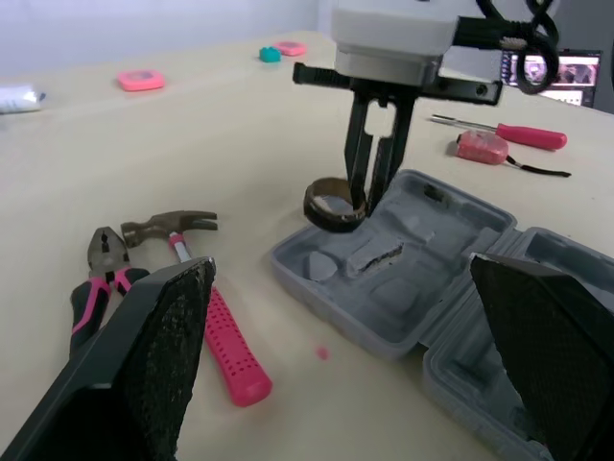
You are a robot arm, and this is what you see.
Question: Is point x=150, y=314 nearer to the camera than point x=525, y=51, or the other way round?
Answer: Depth-wise, of point x=525, y=51 and point x=150, y=314, the nearer is point x=150, y=314.

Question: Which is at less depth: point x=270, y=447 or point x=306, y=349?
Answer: Looking at point x=270, y=447 and point x=306, y=349, what sits nearer the lens is point x=270, y=447.

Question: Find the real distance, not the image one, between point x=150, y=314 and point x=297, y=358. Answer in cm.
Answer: distance from point x=150, y=314 to point x=297, y=358 is roughly 17.5 cm

